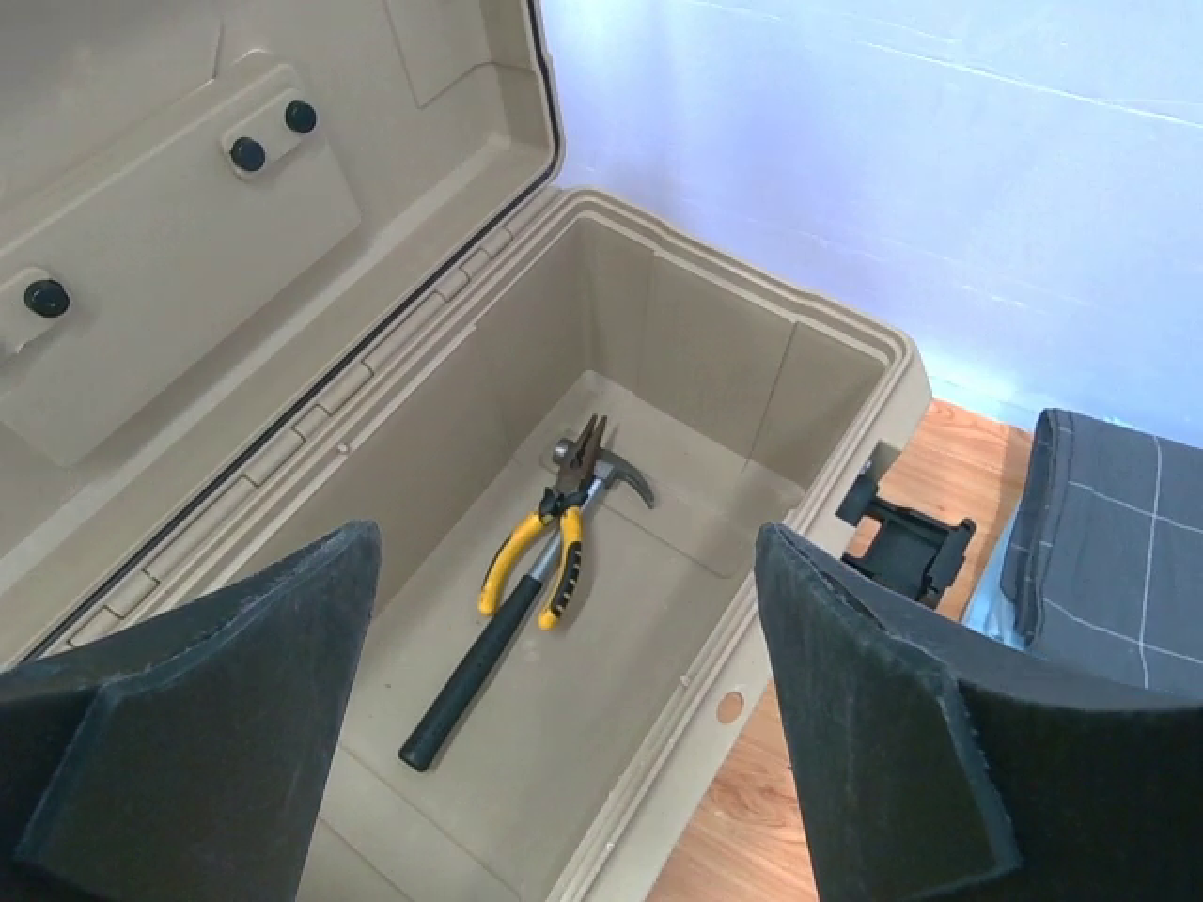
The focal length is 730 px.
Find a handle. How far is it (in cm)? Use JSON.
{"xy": [440, 718], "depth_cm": 43.9}
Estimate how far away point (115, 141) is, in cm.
26.3
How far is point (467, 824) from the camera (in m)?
0.425
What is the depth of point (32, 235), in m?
0.246
